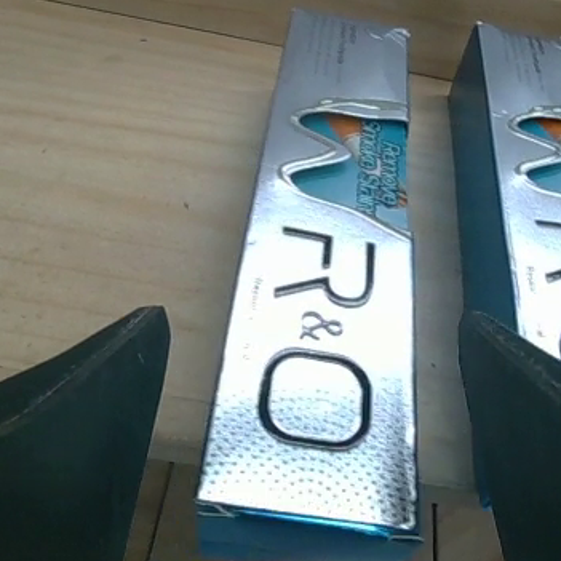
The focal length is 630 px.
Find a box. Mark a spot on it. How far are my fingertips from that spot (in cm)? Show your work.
Where the fingertips would meet: at (310, 324), depth ≈ 14.9 cm
Box: at (309, 465), depth ≈ 13.2 cm
Forward = object depth - fingertip depth = 13.2 - 14.9 = -1.7 cm
Right of the fingertips ≈ 0.0 cm
Down from the fingertips ≈ 2.8 cm
Total distance = √(forward² + right² + down²) = √((-1.7)² + 0.0² + 2.8²) = 3.3 cm
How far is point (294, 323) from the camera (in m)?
0.152
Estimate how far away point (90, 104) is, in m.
0.243
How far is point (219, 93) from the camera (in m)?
0.261
